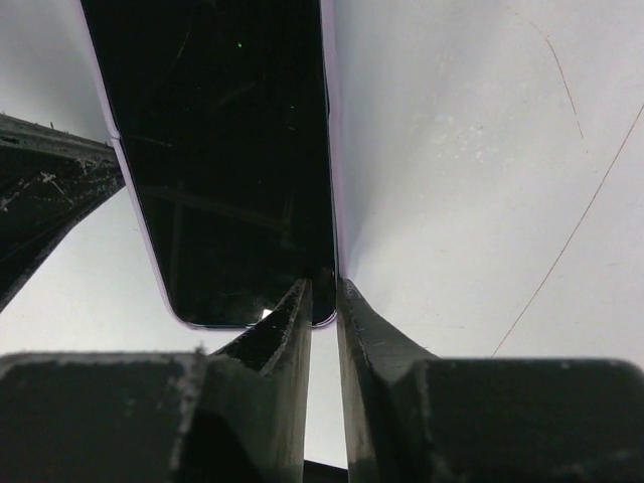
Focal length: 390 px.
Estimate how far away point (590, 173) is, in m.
0.137
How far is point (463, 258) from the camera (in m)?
0.157
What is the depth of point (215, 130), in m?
0.133
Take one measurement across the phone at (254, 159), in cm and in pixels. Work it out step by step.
Actual size ≈ 7.4 cm
Edges: (122, 167), (328, 155)
Apparent size = √((328 - 122)² + (167 - 155)²) = 206 px
